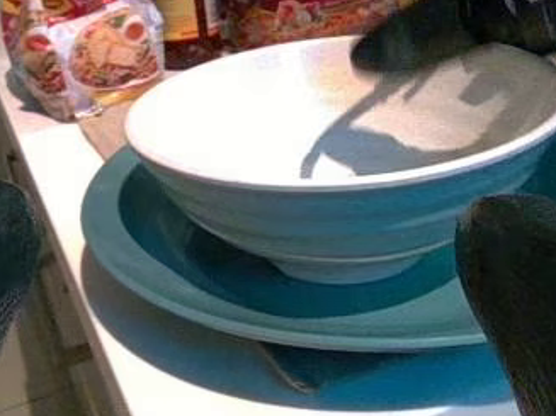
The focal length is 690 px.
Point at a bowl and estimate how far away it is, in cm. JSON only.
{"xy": [356, 138], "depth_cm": 31.6}
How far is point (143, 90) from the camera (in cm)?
51.9
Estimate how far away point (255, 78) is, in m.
0.327
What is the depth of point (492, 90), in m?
0.270
